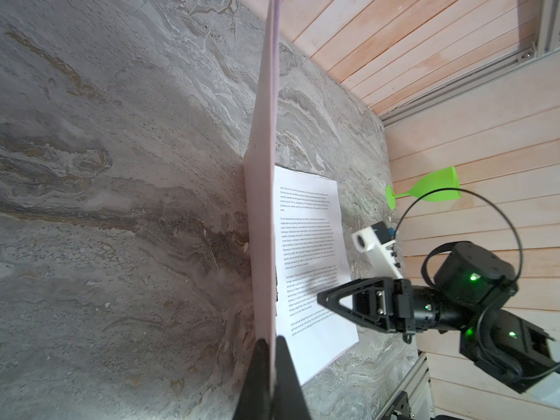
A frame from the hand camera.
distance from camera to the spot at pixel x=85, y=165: 201 mm.
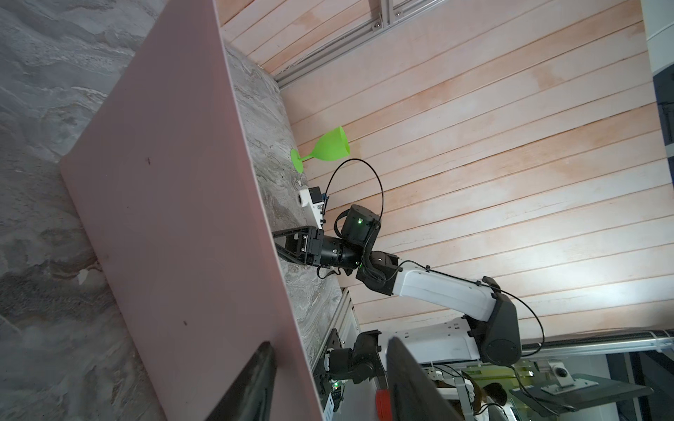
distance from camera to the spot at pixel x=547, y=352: 732 mm.
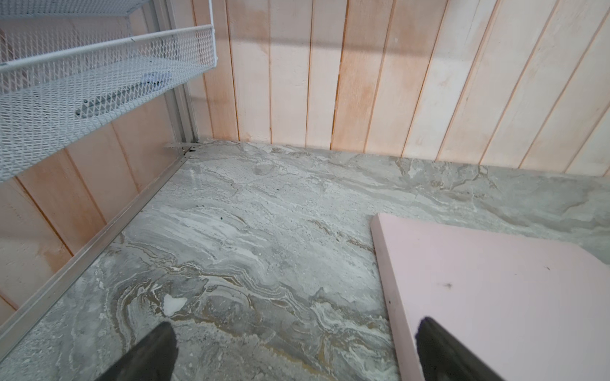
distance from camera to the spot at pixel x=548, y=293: 247 mm.
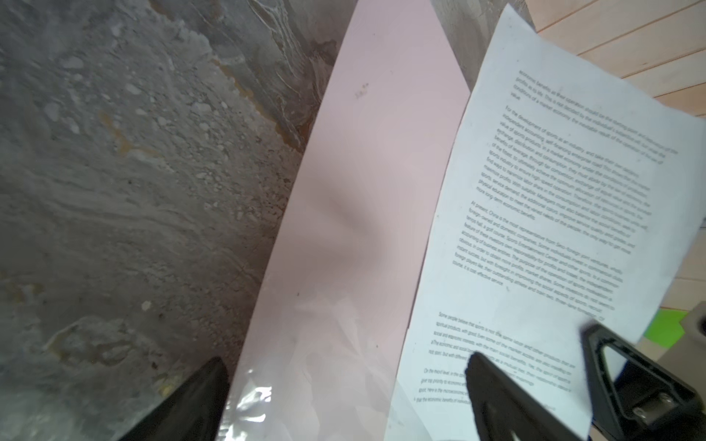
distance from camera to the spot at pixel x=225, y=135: 112 mm.
